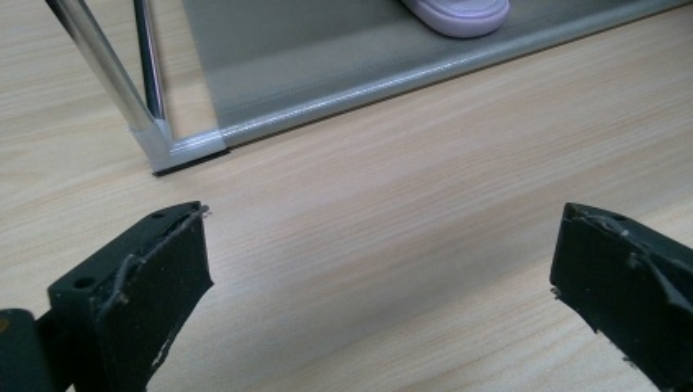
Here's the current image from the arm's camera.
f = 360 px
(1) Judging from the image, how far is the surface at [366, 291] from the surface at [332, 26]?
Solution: About 175 mm
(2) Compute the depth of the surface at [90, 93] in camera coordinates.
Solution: About 206 mm
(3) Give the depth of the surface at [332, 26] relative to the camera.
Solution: About 230 mm
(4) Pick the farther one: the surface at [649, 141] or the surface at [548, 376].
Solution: The surface at [649, 141]
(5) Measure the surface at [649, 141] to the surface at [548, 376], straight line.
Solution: About 131 mm
